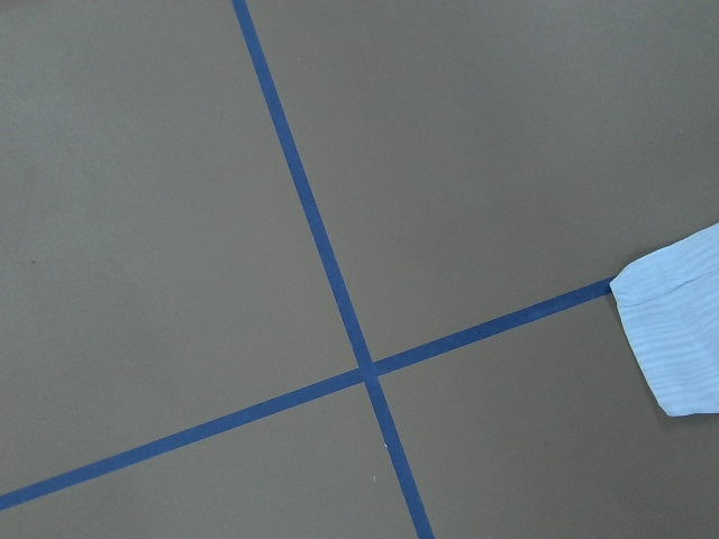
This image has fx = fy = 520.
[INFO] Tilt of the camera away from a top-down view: 8 degrees
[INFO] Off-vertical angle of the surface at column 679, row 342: 81 degrees
